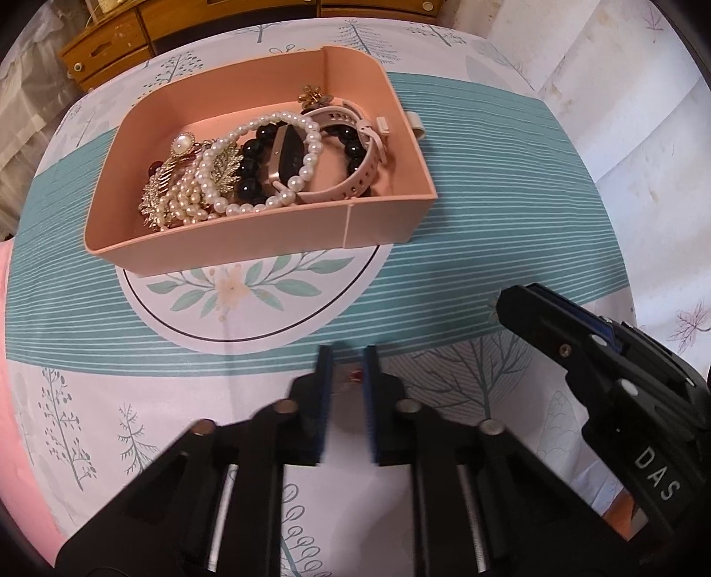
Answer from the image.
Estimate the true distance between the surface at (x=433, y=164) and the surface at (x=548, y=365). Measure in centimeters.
15.6cm
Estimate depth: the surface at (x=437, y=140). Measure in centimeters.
17.5cm
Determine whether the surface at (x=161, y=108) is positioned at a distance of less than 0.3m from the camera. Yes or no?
yes
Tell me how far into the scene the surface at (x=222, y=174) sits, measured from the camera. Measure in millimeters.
132mm
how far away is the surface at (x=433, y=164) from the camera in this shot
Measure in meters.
0.168m
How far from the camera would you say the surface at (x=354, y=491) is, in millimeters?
113mm
